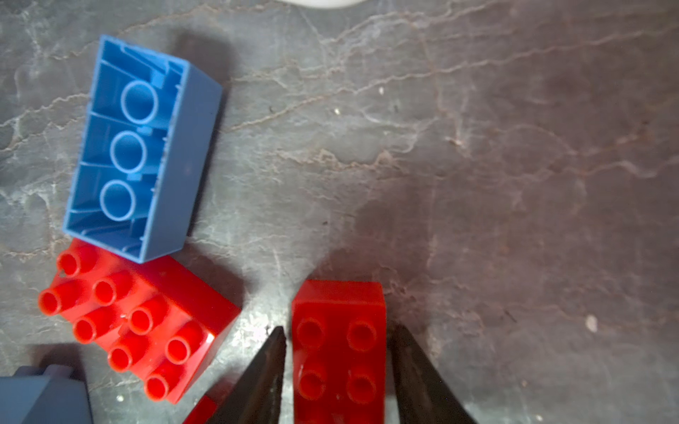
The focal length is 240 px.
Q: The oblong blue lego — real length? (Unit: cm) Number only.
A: 6.4
